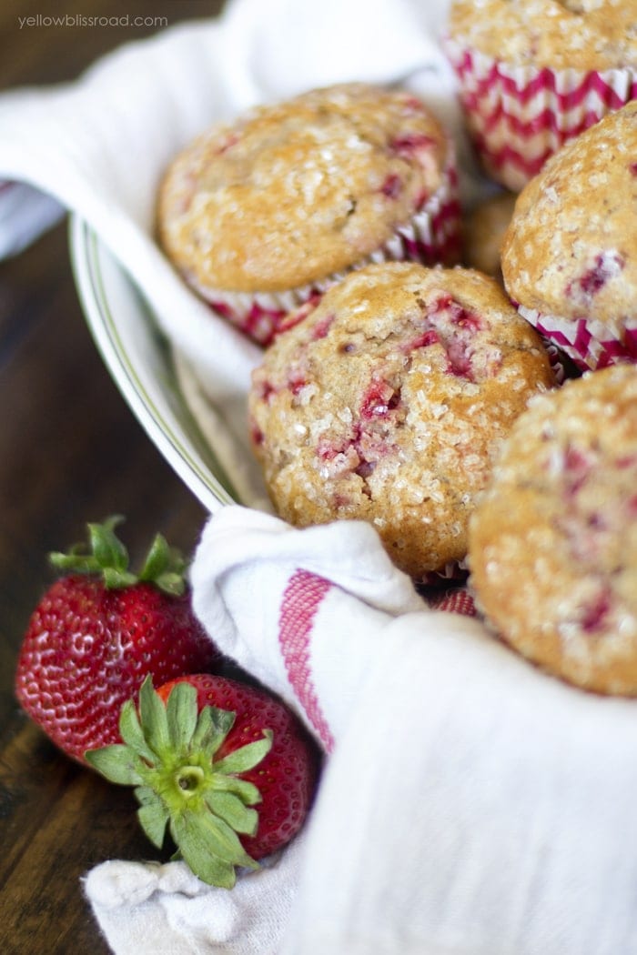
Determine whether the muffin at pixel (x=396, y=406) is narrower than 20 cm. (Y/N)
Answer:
Y.
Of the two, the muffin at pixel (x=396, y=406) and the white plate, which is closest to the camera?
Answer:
muffin
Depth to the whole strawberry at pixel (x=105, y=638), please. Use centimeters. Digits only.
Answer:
30.1
